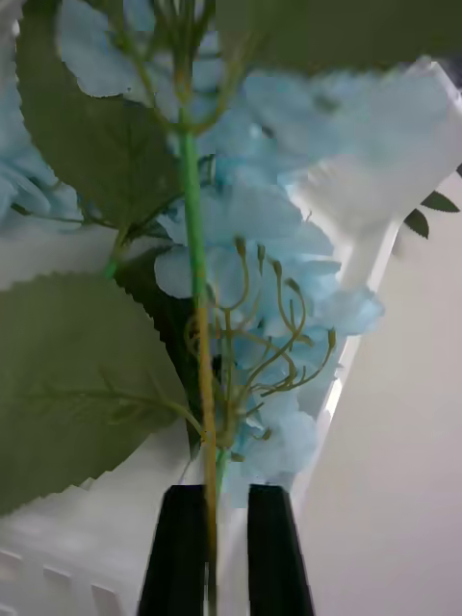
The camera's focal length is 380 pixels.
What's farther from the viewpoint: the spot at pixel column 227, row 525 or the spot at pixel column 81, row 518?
the spot at pixel column 227, row 525
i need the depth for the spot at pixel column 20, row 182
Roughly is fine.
0.20 metres
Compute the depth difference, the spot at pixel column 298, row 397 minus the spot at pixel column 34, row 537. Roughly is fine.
0.07 metres
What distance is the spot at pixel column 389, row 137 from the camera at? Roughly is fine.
0.28 metres
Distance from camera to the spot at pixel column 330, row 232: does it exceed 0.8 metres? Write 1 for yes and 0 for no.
0
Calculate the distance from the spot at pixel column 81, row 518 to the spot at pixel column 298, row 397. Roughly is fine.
0.15 metres
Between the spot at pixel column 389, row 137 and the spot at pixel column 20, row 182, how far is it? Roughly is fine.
0.25 metres
